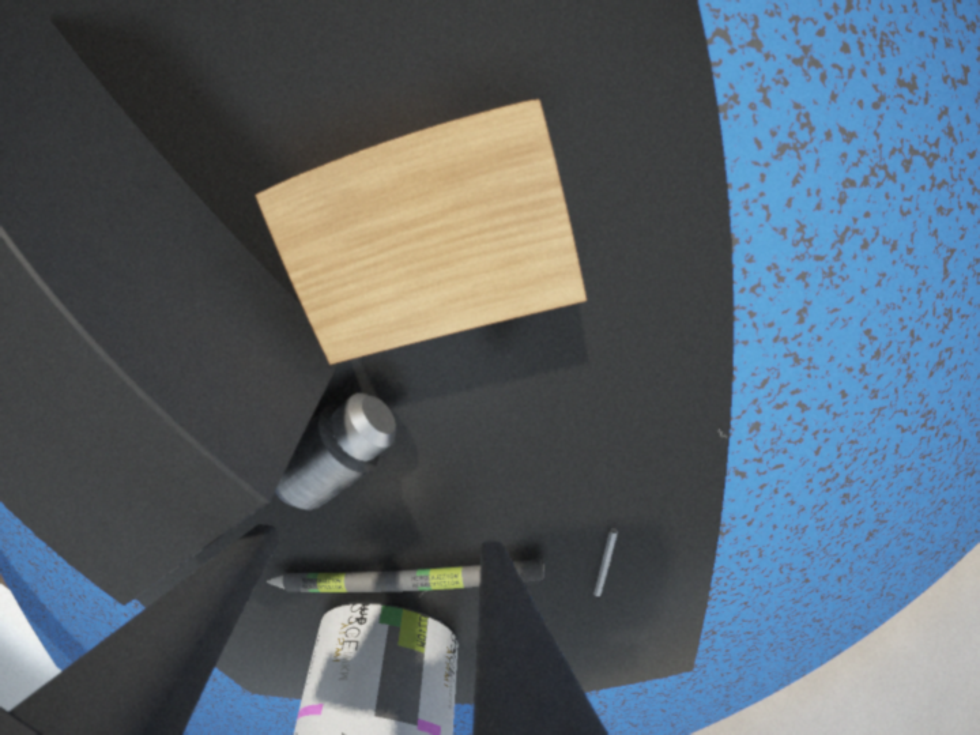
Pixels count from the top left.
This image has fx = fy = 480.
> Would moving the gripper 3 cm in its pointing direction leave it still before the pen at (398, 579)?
Yes
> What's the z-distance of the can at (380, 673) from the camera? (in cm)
Approximately 17.7 cm
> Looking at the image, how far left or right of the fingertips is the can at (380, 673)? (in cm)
Left by 2.0 cm
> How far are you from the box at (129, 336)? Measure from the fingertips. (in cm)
Approximately 7.3 cm
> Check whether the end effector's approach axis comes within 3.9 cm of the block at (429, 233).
No
